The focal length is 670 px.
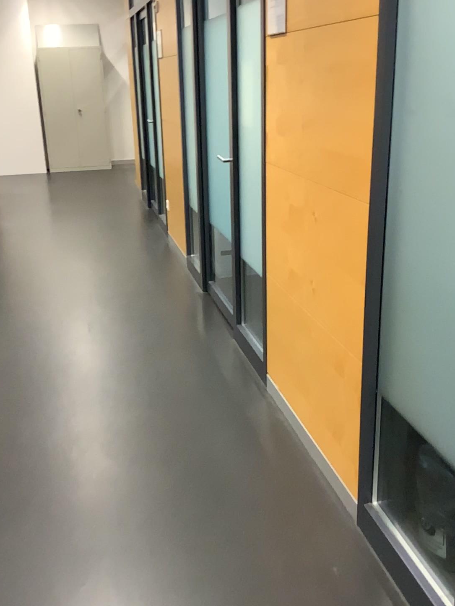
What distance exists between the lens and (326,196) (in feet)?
7.31

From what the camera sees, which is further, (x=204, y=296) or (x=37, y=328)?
(x=204, y=296)

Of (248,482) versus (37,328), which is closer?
(248,482)

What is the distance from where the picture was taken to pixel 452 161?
1.51 metres

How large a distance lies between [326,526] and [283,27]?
172 cm

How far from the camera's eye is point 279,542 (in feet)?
7.15

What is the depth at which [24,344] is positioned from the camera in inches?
149

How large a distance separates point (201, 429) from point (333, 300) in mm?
967

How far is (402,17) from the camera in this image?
1719 millimetres

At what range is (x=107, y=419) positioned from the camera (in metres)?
2.96

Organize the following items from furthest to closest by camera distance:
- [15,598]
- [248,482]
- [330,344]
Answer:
[248,482]
[330,344]
[15,598]

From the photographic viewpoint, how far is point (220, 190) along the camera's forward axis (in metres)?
4.11

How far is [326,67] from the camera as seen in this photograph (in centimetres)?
213

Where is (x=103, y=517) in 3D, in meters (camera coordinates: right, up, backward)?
(-0.43, -0.74, -2.31)

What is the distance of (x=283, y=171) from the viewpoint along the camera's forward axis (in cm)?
251

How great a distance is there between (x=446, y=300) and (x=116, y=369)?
220cm

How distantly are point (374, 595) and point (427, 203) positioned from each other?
112 centimetres

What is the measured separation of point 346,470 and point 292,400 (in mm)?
596

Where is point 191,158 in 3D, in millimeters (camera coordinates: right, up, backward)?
(-258, 1046, -4812)

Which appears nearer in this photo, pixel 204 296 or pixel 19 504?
pixel 19 504

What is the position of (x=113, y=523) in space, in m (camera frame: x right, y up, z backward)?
(-0.39, -0.75, -2.27)

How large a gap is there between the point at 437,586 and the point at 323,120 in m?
1.42

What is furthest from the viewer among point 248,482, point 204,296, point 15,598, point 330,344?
point 204,296
